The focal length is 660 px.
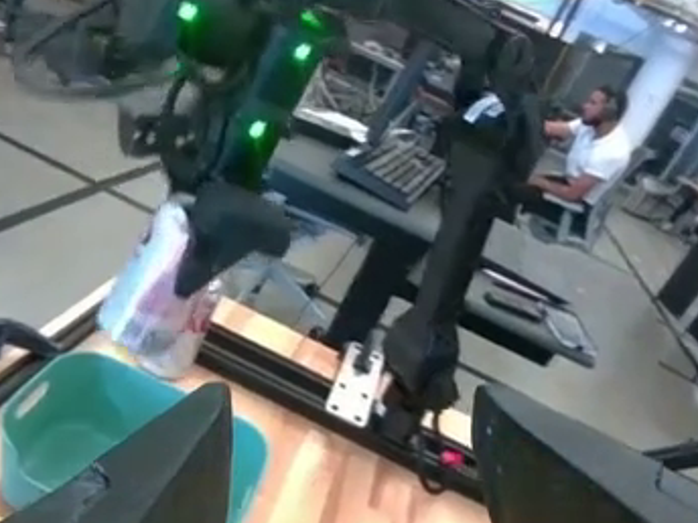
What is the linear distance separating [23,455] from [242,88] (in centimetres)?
36.2

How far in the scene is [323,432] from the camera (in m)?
0.76

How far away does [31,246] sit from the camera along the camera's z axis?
2459mm

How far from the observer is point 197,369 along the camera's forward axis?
2.514ft

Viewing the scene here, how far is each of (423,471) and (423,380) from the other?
0.11 metres

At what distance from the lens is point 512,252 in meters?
1.45

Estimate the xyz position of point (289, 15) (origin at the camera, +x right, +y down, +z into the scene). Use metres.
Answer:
(-0.039, -0.154, 0.418)

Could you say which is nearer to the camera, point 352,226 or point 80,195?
point 352,226

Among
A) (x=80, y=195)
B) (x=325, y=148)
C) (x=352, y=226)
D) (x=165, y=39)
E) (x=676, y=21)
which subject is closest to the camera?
(x=165, y=39)

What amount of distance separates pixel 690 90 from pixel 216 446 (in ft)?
18.93

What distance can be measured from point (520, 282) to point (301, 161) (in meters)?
0.50

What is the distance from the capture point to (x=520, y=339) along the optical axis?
3.839 ft

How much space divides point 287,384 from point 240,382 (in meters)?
0.06

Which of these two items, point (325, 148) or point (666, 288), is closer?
point (325, 148)

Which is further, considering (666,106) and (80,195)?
(666,106)

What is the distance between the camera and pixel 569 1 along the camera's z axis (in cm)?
504.0

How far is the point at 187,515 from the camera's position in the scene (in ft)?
0.24

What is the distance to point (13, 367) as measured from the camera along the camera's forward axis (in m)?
0.61

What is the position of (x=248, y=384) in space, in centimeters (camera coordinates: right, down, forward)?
(-12.2, 14.8, 77.7)

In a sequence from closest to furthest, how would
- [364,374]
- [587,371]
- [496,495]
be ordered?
[496,495] < [364,374] < [587,371]

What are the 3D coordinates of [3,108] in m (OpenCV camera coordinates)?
(-1.928, -0.853, 3.545)

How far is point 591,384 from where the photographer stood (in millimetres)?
3509

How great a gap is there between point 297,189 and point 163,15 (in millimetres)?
771
